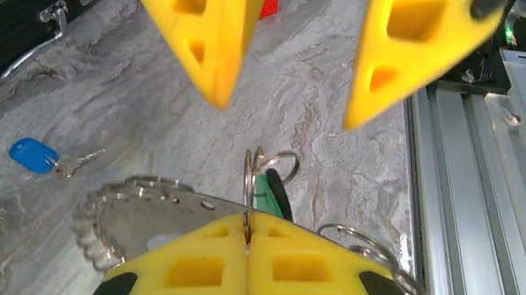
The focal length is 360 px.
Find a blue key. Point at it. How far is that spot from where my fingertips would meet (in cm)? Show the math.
Where the fingertips would meet: pixel (245, 236), depth ≈ 9.3 cm
Blue key: pixel (30, 152), depth ≈ 28.7 cm
Forward = object depth − fingertip depth = 28.7 − 9.3 = 19.4 cm
Right of the fingertips ≈ -17.3 cm
Down from the fingertips ≈ 0.5 cm
Distance = √(forward² + right² + down²) = √(19.4² + (-17.3)² + 0.5²) = 26.0 cm
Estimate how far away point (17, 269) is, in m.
0.229
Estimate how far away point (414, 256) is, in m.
0.225
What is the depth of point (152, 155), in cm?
28.8
